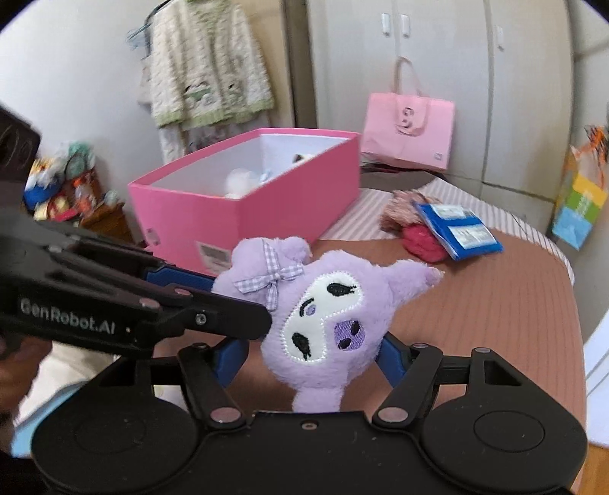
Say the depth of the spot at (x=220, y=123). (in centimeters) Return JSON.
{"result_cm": 107.1}

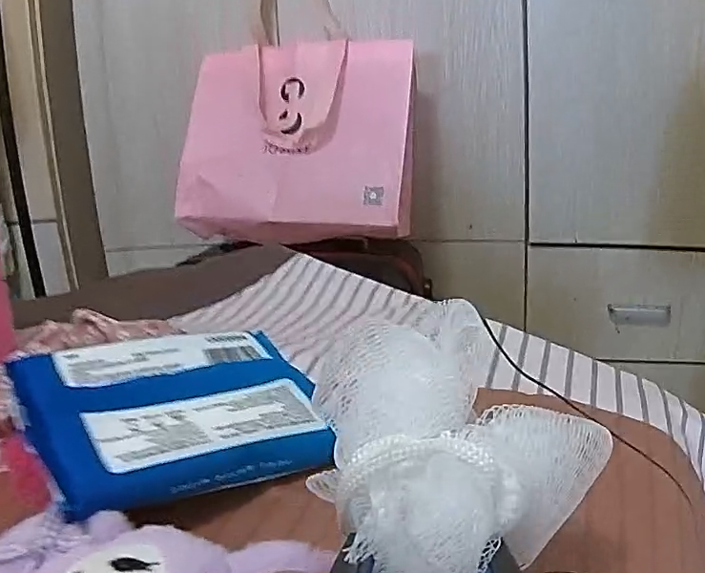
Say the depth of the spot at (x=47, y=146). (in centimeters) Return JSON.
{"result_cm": 126.5}

